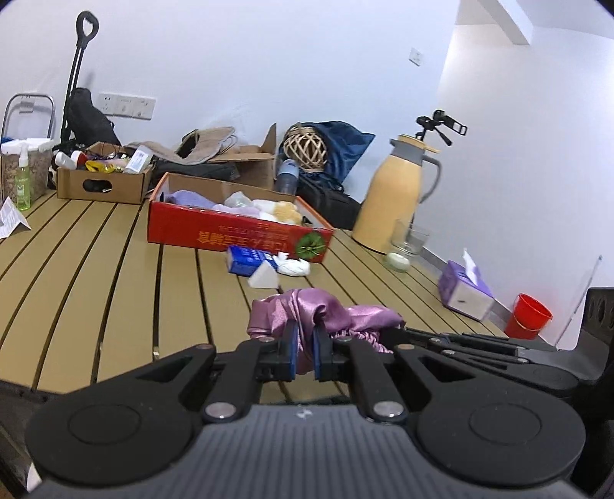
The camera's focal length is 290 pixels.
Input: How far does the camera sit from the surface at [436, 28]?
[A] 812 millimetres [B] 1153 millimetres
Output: [B] 1153 millimetres
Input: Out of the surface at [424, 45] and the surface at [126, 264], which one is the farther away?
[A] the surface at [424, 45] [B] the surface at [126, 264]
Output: [A] the surface at [424, 45]
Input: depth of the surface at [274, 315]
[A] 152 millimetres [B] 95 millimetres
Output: [A] 152 millimetres
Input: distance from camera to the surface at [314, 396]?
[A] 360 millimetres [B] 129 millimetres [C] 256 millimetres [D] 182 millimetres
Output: [C] 256 millimetres
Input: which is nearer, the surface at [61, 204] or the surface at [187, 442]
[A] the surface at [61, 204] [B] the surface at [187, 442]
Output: [B] the surface at [187, 442]
